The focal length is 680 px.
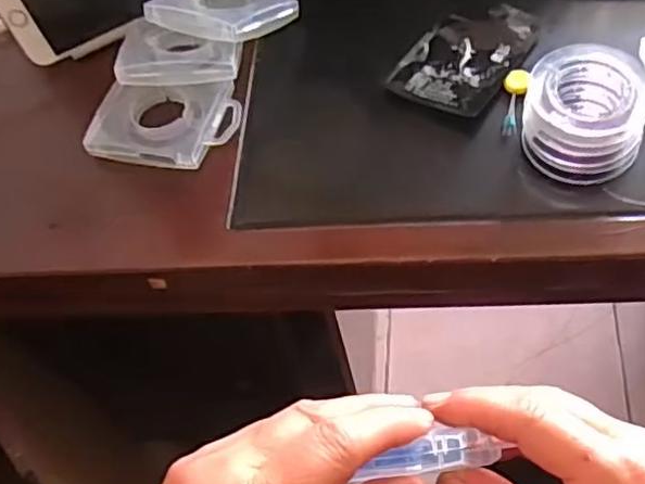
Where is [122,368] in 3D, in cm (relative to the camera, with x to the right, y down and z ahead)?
(-25.4, 16.7, 91.5)

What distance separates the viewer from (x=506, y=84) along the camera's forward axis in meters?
0.439

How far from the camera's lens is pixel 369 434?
235 millimetres

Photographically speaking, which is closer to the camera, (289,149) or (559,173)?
(559,173)

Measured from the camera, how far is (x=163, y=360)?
0.947m

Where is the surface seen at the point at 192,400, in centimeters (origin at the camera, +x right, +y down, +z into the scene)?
(-17.7, 22.5, 97.1)

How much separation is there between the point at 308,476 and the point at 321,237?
7.86 inches

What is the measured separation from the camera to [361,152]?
0.441 metres

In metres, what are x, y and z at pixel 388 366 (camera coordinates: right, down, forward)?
(0.117, 0.217, 1.160)

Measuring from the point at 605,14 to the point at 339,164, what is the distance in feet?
0.725

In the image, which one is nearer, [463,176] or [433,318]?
[463,176]

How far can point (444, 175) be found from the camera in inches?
16.44

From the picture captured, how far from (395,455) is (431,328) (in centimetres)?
91.1

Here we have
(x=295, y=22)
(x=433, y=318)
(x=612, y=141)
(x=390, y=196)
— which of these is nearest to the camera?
(x=612, y=141)

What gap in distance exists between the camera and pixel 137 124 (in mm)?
465

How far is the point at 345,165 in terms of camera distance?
43.8 centimetres

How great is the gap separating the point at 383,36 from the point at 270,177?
13.6cm

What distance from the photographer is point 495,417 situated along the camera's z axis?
0.828 ft

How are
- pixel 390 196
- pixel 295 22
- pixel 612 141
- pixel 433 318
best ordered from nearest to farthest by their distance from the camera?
pixel 612 141
pixel 390 196
pixel 295 22
pixel 433 318

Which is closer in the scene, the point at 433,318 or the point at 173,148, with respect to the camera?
the point at 173,148

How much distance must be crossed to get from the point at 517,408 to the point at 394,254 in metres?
0.154

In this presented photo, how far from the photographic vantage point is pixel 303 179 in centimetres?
43.6

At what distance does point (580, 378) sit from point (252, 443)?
3.237ft
